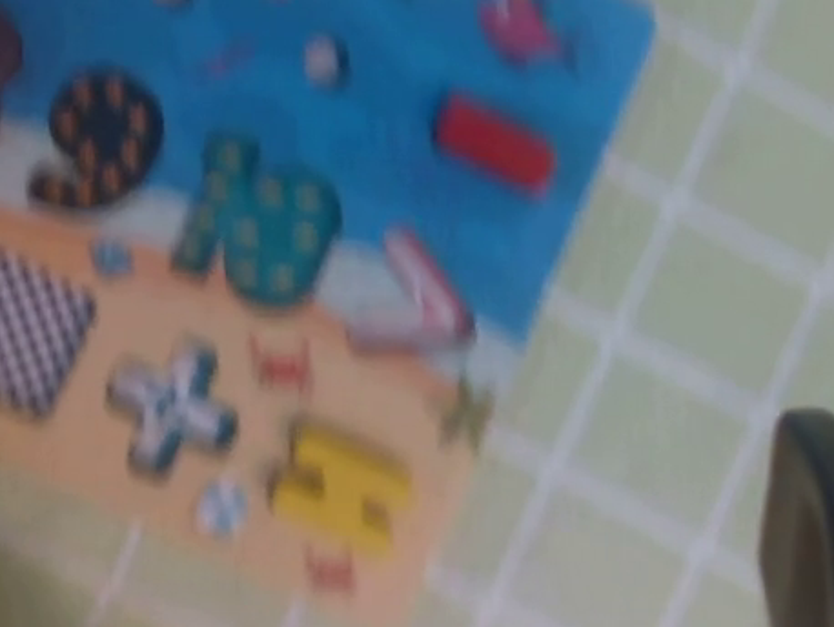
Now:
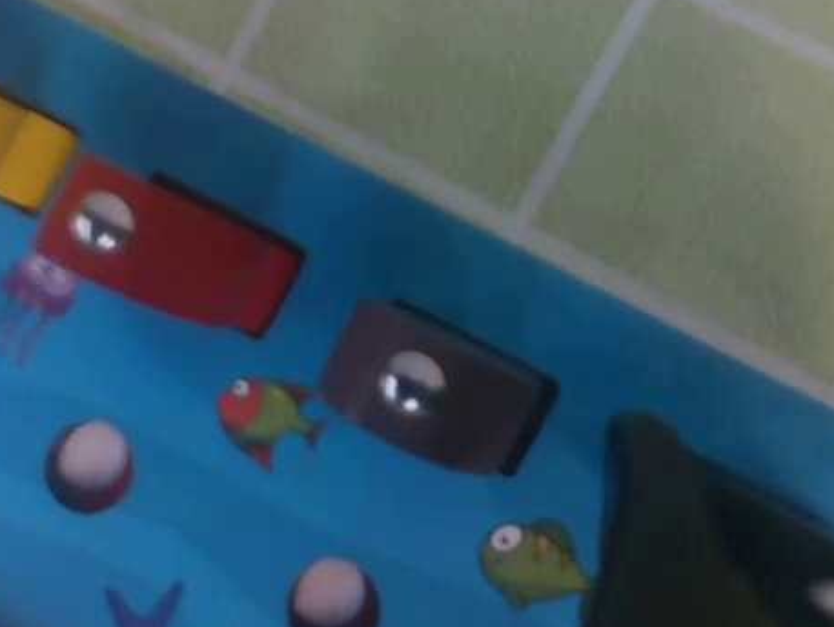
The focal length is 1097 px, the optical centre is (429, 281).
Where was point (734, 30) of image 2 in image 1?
out of view
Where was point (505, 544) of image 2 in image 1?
out of view
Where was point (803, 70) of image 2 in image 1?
out of view
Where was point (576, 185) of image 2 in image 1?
out of view
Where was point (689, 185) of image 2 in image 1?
out of view
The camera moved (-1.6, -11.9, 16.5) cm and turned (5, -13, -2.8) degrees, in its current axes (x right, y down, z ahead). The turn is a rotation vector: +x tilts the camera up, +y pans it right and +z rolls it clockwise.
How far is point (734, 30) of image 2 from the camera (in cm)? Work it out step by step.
In image 1: out of view, so can't triangulate
Estimated depth ~ 15.8 cm
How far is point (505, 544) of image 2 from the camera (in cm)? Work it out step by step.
In image 1: out of view, so can't triangulate
Estimated depth ~ 14.7 cm
